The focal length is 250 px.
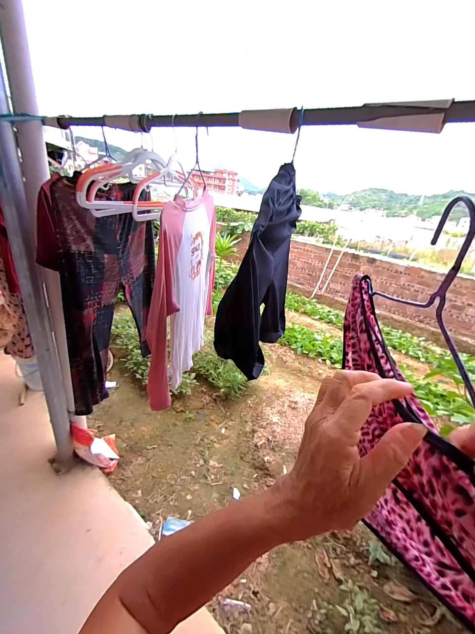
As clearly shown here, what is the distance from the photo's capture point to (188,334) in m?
0.708

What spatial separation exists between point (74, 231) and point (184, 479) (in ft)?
4.732

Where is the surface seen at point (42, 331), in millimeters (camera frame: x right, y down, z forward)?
(-819, 61, 1071)

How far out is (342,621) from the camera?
1.048 m

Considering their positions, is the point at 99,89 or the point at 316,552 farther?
the point at 316,552

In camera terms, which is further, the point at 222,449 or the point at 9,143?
the point at 222,449

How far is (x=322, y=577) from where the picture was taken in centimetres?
120.8

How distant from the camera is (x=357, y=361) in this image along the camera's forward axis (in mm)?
385

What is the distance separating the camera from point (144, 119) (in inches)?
24.56

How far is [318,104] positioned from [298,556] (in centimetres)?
202.9

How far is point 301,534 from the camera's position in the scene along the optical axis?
0.195m

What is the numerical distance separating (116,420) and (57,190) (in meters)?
1.688

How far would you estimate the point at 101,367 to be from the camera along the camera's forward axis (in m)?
0.884

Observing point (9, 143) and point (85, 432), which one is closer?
point (9, 143)

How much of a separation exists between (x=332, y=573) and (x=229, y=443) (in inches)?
32.26

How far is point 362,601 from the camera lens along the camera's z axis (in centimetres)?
103.9

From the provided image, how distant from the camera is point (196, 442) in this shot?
5.700ft

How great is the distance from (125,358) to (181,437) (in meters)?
0.926

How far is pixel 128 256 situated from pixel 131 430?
134.0 centimetres

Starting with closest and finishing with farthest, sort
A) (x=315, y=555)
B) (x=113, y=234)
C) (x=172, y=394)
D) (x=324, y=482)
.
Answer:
(x=324, y=482)
(x=113, y=234)
(x=315, y=555)
(x=172, y=394)

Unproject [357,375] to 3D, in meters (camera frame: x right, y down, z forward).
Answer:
(0.103, 0.050, 0.218)

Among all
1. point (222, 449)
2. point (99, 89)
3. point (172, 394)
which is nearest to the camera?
point (99, 89)

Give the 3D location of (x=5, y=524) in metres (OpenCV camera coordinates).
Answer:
(-1.014, 0.905, 1.113)
